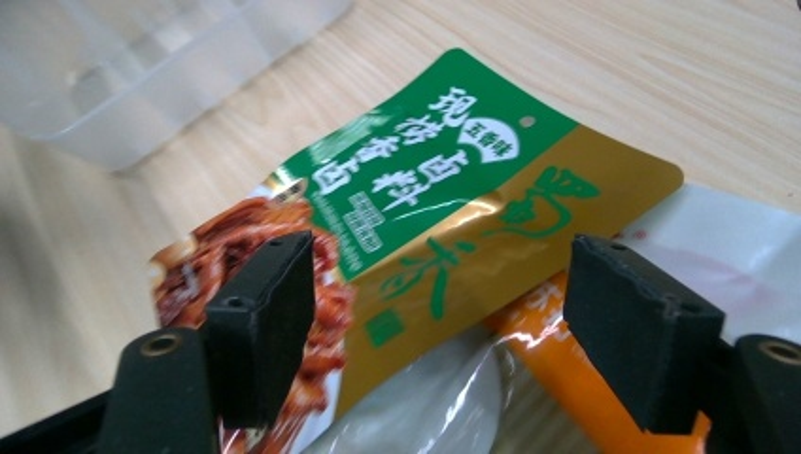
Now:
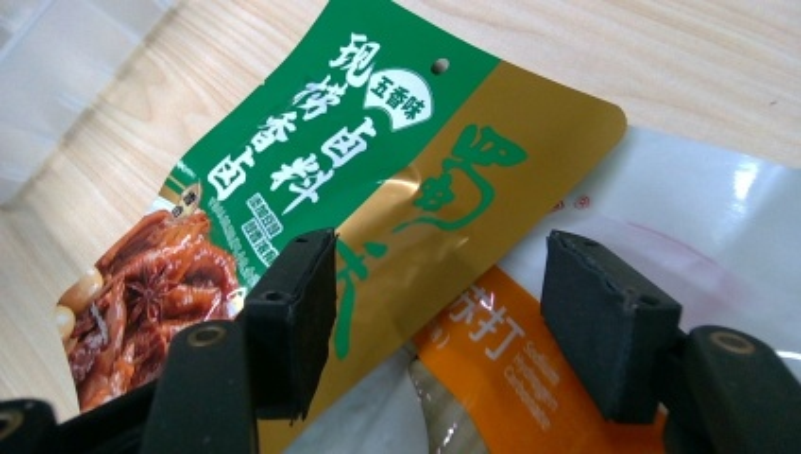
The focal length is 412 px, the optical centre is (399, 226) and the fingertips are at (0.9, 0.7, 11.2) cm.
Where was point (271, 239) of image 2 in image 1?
[371, 228]
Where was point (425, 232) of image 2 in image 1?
[510, 238]
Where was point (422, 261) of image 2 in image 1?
[509, 258]
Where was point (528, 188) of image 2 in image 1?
[599, 214]
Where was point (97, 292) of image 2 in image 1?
[189, 255]
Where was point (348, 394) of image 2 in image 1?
[428, 356]
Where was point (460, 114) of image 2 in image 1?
[542, 158]
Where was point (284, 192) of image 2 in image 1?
[384, 194]
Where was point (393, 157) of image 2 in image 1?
[483, 182]
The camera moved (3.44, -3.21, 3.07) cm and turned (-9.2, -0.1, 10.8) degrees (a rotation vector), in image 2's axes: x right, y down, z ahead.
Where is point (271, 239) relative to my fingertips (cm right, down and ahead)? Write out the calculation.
Same point in image 1: (371, 228)
Lens distortion: small
Without the rotation = (371, 228) rotated by (9.2, 0.1, -10.8) degrees = (366, 167)
Parallax in x = 366 − 271 = 95 px
Pixels from centre = 366 − 399 = -33 px
Depth = (focal length × move right − pixels from centre × move ahead) ÷ parallax = (412 × 3.44 − (-33) × 3.07) ÷ 95 = (1417.28 − (-101.31)) ÷ 95 = 1518.59 ÷ 95 = 16.0 cm
Right of the camera = (x − centre x) × depth ÷ focal length = (271 − 399) × 16.0 ÷ 412 = -5.0 cm
Down from the camera = (y − centre y) × depth ÷ focal length = (239 − 226) × 16.0 ÷ 412 = 0.5 cm
From the fingertips = (right, down, depth) − fingertips = (-5.0, 0.5, 16.0) − (0.9, 0.7, 11.2) = (-5.9, -0.2, 4.8) cm
Between the fingers? no
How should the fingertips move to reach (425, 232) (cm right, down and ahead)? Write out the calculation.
Same point in image 1: (510, 238)
Lens distortion: small
Without the rotation = (510, 238) rotated by (9.2, 0.1, -10.8) degrees = (506, 150)
Parallax in y = 150 − 232 = -82 px
Pixels from centre = 150 − 226 = -76 px
Depth = (focal length × move down − pixels from centre × move ahead) ÷ parallax = (412 × (-3.21) − (-76) × 3.07) ÷ (-82) = (-1322.52 − (-233.32)) ÷ (-82) = -1089.2 ÷ (-82) = 13.3 cm
Right of the camera = (x − centre x) × depth ÷ focal length = (425 − 399) × 13.3 ÷ 412 = 0.8 cm
Down from the camera = (y − centre y) × depth ÷ focal length = (232 − 226) × 13.3 ÷ 412 = 0.2 cm
From the fingertips = (right, down, depth) − fingertips = (0.8, 0.2, 13.3) − (0.9, 0.7, 11.2) = (-0.1, -0.5, 2.1) cm
Between the fingers? no
